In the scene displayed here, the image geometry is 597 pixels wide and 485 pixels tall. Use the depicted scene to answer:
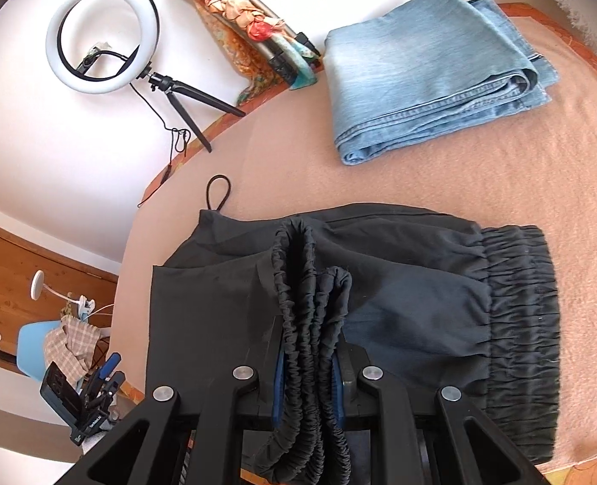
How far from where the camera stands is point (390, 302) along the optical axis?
12.9 centimetres

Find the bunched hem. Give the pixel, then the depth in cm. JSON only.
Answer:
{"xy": [312, 299], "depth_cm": 9.5}

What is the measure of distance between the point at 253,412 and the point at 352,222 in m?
0.158

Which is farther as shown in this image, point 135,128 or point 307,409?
point 135,128

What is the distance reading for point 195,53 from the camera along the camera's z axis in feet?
1.192

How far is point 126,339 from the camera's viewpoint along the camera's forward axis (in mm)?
467

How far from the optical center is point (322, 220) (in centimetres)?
21.9

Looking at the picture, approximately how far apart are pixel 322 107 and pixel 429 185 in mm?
190

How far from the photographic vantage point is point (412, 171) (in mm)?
199

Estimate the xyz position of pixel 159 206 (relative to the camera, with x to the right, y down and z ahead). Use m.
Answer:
(-0.333, -0.089, 0.560)

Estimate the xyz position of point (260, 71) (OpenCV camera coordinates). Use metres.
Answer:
(-0.069, -0.306, 0.390)

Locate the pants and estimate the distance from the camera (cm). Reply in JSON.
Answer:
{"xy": [419, 299], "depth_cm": 12.4}

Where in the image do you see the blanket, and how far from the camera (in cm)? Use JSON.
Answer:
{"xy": [511, 163], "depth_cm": 14.6}

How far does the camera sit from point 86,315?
73.3cm

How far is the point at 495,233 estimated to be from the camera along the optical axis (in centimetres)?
11.9

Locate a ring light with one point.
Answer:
(102, 40)

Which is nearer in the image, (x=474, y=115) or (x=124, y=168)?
(x=474, y=115)

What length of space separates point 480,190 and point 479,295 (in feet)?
0.302

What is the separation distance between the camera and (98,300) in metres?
1.291

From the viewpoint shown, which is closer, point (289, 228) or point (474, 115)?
point (289, 228)

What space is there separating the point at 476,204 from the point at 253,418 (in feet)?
0.620

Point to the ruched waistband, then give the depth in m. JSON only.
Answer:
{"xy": [520, 316], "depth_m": 0.097}
